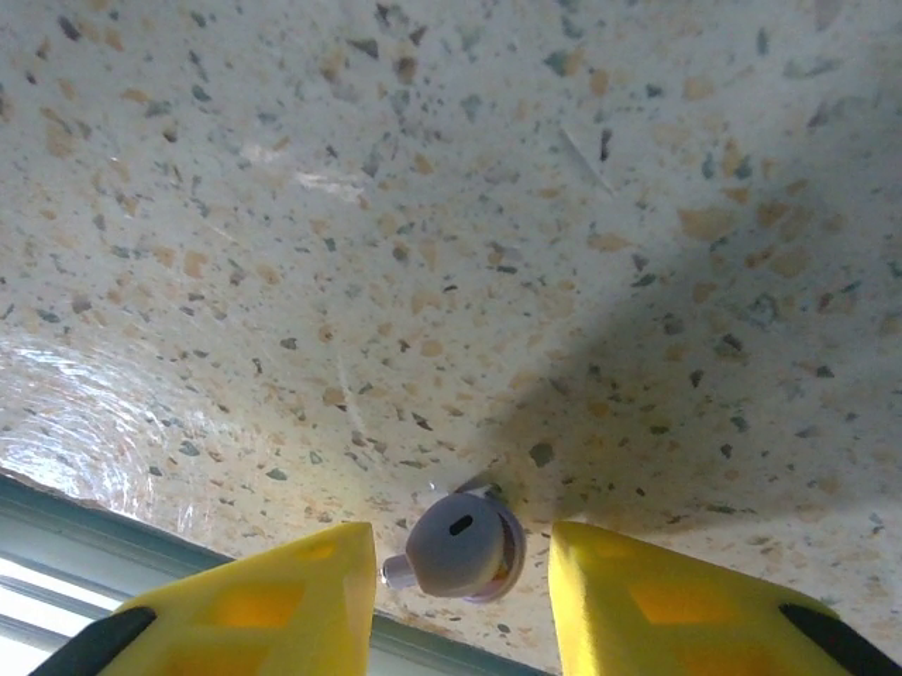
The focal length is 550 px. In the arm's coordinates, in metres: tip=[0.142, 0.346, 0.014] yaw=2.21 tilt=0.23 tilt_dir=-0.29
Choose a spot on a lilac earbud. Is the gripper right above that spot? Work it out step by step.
Lilac earbud: pixel (461, 541)
Where the gripper would land: (461, 548)
Error right in the image ≈ 0.002 m
Error up in the image ≈ 0.009 m
Image right, in the arm's axes = (cos(yaw), sin(yaw)) = (cos(2.21), sin(2.21)) = (-0.597, 0.803)
Image up, in the arm's axes = (-sin(yaw), cos(yaw)) = (-0.803, -0.597)
Move = error right * image right + error up * image up = 0.002 * (-0.597, 0.803) + 0.009 * (-0.803, -0.597) = (-0.008, -0.004) m
Target = tip + move = (0.142, 0.346) + (-0.008, -0.004) = (0.134, 0.342) m
Distance to move = sqrt((-0.008)^2 + (-0.004)^2) = 0.009 m
Lined up (within 0.02 m)? 0.009 < 0.02, so yes
